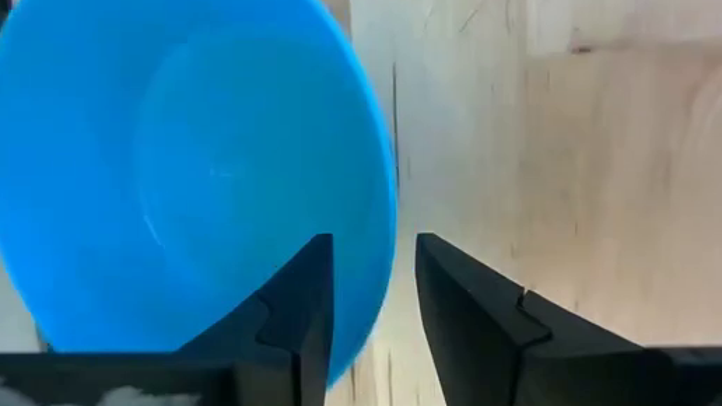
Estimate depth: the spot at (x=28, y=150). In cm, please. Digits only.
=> 11.8
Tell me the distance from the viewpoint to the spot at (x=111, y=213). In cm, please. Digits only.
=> 13.4
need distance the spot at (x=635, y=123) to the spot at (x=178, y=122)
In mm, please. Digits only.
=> 125
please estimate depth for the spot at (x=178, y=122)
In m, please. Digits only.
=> 0.138
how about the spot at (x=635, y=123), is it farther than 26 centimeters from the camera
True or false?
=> false
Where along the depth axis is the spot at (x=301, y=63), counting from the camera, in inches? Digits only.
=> 4.8
